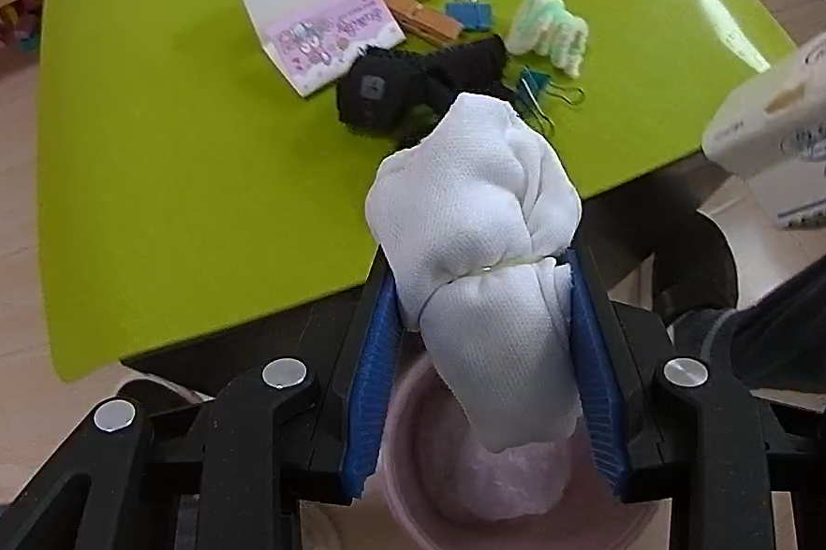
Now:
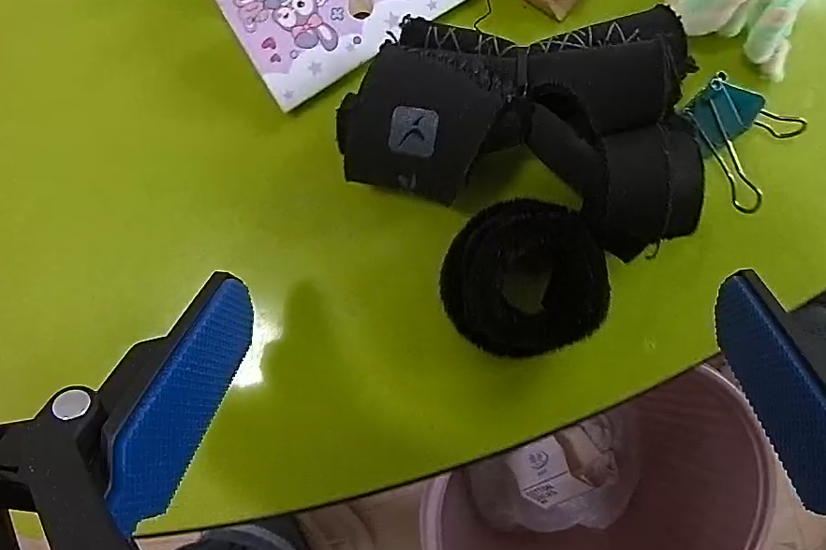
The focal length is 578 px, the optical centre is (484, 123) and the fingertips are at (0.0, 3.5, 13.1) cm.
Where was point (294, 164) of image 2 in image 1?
[310, 125]
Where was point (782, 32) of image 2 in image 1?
[566, 46]
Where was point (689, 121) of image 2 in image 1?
[514, 91]
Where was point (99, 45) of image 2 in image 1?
[184, 68]
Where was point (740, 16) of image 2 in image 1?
[544, 41]
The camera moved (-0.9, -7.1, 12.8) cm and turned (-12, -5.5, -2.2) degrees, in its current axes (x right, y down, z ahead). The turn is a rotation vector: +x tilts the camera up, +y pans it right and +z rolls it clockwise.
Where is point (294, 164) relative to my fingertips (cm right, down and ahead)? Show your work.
Same point in image 1: (310, 125)
Lens distortion: small
Corrected for the turn = (310, 125) rotated by (12, 5.5, 2.2) degrees = (368, -2)
Parallax in y = -2 - 164 = -166 px
Pixels from centre = -2 - 123 = -125 px
Depth = (focal length * move down - pixels from centre * move ahead) / parallax = (578 * (-7.1) - (-125) * 12.8) / (-166) = (-4103.8 - (-1600)) / (-166) = -2503.8 / (-166) = 15.1 cm
Right of the camera: about -5.2 cm
Down from the camera: about 1.1 cm
Offset = (right, down, depth) - fingertips = (-5.2, 1.1, 15.1) - (0.0, 3.5, 13.1) = (-5.2, -2.4, 2.0) cm
Would closing now pinch that exact spot? no
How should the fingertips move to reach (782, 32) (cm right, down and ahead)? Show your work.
Same point in image 1: (566, 46)
Lens distortion: too large to triangulate
Depth by eye: about 14.2 cm
Right of the camera: about 8.2 cm
Down from the camera: about -2.5 cm
Offset = (right, down, depth) - fingertips = (8.2, -2.5, 14.2) - (0.0, 3.5, 13.1) = (8.2, -6.0, 1.1) cm
Would closing now pinch that exact spot? no
